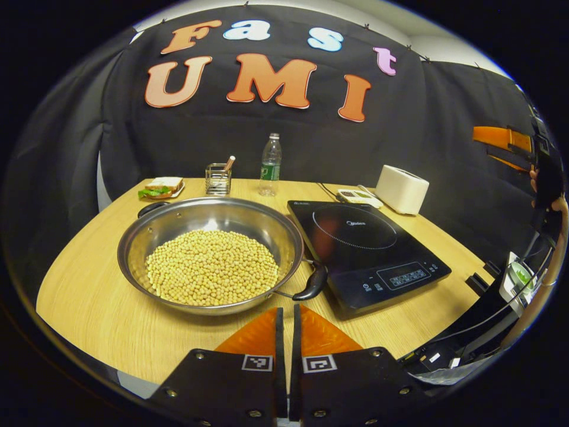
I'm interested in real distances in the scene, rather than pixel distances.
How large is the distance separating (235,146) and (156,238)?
2.114 ft

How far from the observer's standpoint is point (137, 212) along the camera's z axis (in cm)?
41.3

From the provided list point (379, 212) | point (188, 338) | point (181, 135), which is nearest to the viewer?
point (188, 338)

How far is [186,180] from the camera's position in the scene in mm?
685

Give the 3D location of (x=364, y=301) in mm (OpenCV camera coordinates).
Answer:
(102, 127, 203)

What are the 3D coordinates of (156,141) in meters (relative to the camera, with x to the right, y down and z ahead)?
(-0.595, -0.385, 0.678)

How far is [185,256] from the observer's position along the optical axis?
28.2cm

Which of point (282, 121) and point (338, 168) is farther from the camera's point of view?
point (338, 168)

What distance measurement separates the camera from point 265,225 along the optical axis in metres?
0.353

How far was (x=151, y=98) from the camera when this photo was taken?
540 millimetres

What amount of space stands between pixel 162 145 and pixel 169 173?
0.550 ft

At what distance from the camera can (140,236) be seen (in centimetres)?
24.4

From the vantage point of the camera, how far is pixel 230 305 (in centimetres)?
16.1

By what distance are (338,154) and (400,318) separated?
863 millimetres

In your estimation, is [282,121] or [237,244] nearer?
[237,244]

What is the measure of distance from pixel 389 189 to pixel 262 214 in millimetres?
573

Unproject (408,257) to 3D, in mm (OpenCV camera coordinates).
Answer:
(237, 95, 299)

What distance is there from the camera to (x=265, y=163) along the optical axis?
59.0 centimetres

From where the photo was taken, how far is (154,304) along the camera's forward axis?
7.49 inches

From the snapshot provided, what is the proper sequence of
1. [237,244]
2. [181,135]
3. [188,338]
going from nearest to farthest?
[188,338]
[237,244]
[181,135]

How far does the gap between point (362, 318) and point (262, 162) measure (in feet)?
1.817

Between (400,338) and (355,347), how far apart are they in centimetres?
20.0
